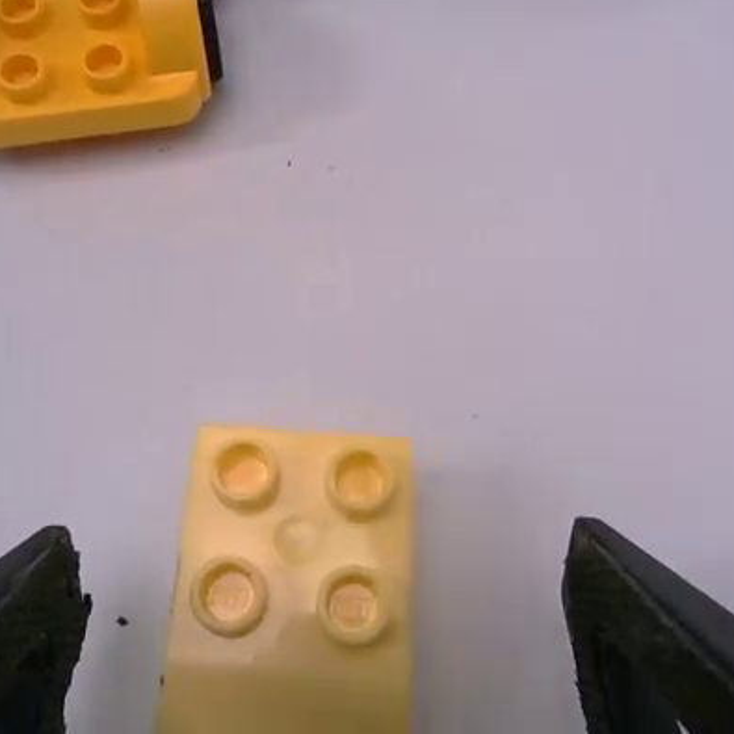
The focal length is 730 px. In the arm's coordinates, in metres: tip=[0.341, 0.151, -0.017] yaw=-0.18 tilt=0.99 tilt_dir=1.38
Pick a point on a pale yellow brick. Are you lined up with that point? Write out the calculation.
Pale yellow brick: pixel (292, 584)
Where the gripper would land if lowered straight down: (323, 568)
Offset right in the image ≈ -0.005 m
Offset up in the image ≈ -0.003 m
Image right, in the arm's axes = (cos(yaw), sin(yaw)) = (cos(-0.18), sin(-0.18)) = (0.984, -0.179)
Image up, in the arm's axes = (-sin(yaw), cos(yaw)) = (0.179, 0.984)
Move = offset right * image right + offset up * image up = -0.005 * (0.984, -0.179) + (-0.003) * (0.179, 0.984) = (-0.005, -0.002) m
Target = tip + move = (0.341, 0.151) + (-0.005, -0.002) = (0.336, 0.149) m
Length of the move = sqrt((-0.005)^2 + (-0.002)^2) = 0.005 m
Lined up (within 0.02 m)? 0.005 < 0.02, so yes
